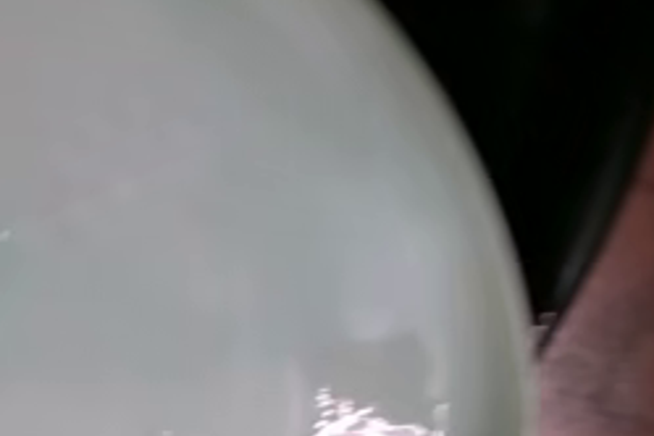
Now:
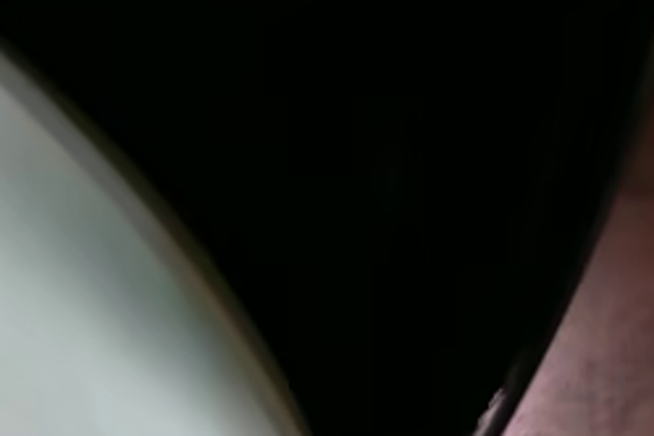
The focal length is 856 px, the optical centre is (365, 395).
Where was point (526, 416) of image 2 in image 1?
[563, 339]
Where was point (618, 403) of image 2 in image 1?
[627, 334]
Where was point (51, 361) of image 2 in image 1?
[245, 291]
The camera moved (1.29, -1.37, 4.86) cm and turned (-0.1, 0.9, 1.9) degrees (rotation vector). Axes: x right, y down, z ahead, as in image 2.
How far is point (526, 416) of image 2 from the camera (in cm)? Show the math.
In image 1: (563, 339)
Lens distortion: small
Without the rotation = (563, 339) rotated by (0.1, -0.9, -1.9) degrees = (547, 331)
Shift in y = 331 - 416 = -85 px
Pixels from centre = 331 - 395 = -64 px
Depth = (focal length × move down - pixels from centre × move ahead) / shift = (856 × (-1.37) - (-64) × 4.86) / (-85) = (-1172.72 - (-311.04)) / (-85) = -861.68 / (-85) = 10.1 cm
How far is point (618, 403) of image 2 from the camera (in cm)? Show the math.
In image 1: (627, 334)
Lens distortion: small
Without the rotation = (627, 334) rotated by (0.1, -0.9, -1.9) degrees = (610, 324)
Shift in y = 324 - 403 = -79 px
Pixels from centre = 324 - 395 = -71 px
Depth = (focal length × move down - pixels from centre × move ahead) / shift = (856 × (-1.37) - (-71) × 4.86) / (-79) = (-1172.72 - (-345.06)) / (-79) = -827.66 / (-79) = 10.5 cm
